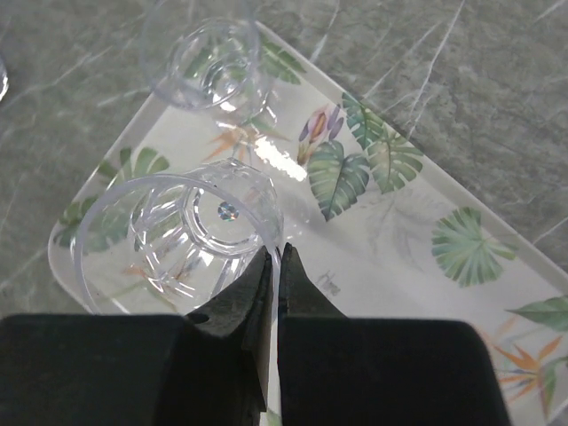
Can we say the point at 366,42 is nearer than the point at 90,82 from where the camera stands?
Yes

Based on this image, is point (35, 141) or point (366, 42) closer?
point (366, 42)

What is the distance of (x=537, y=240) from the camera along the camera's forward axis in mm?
302

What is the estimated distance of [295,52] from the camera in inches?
11.73

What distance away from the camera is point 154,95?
32.8cm

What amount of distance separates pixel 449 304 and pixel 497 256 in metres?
0.059

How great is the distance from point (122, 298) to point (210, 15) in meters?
0.259

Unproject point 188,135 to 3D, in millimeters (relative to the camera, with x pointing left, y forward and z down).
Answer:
(95, 324, -71)

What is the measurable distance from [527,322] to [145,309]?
0.318m

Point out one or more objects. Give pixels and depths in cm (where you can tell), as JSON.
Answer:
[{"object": "tilted glass", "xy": [178, 235]}, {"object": "tray", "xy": [399, 240], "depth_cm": 30.7}]

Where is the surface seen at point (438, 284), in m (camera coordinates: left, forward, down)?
(-0.131, 0.306, 0.065)

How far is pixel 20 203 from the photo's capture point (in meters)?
0.352

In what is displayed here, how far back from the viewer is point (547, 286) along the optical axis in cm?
29.9

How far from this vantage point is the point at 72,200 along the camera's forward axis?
1.138 ft

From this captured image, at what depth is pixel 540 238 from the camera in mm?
302

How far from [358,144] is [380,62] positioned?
0.075 metres

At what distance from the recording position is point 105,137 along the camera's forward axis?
0.339m
